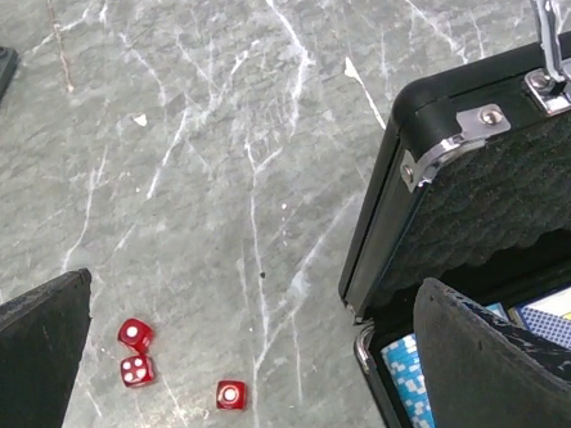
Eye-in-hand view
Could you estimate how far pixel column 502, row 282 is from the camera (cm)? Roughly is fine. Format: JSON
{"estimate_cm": 36}

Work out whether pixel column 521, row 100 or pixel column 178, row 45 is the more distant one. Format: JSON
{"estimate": "pixel column 178, row 45"}

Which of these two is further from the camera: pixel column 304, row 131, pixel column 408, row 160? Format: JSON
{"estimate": "pixel column 304, row 131"}

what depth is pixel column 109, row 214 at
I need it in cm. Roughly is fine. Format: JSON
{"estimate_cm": 41}

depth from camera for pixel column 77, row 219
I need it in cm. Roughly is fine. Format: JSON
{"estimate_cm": 41}

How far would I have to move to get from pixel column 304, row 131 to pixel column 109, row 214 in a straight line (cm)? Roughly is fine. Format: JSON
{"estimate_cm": 16}

